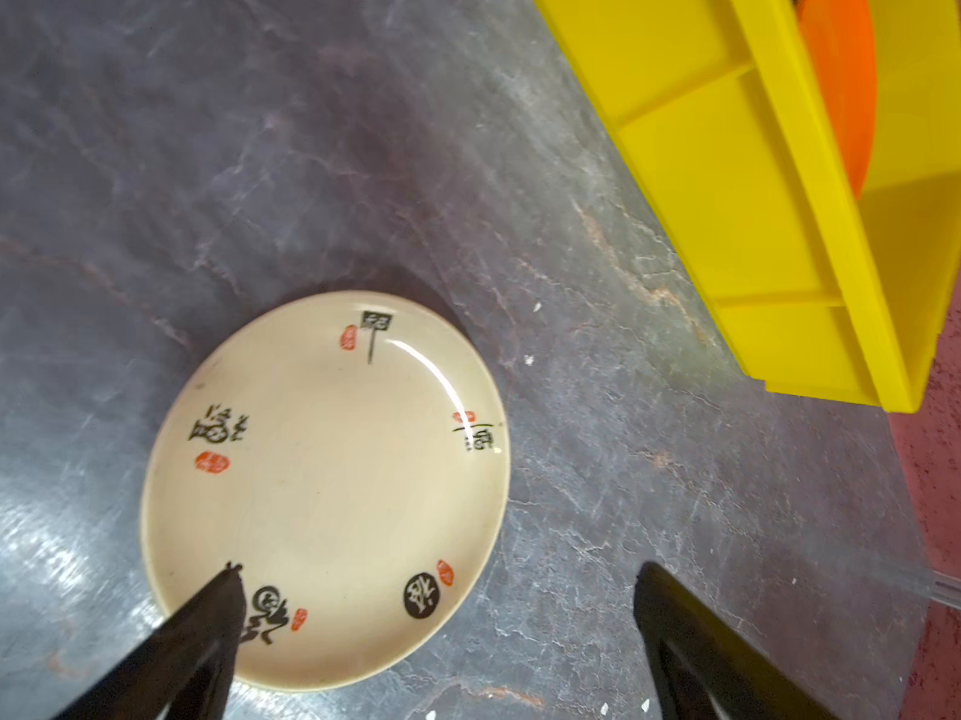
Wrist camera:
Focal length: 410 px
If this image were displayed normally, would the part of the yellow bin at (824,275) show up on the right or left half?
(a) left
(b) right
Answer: (b) right
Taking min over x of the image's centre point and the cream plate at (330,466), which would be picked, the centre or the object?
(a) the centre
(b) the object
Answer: (b) the object
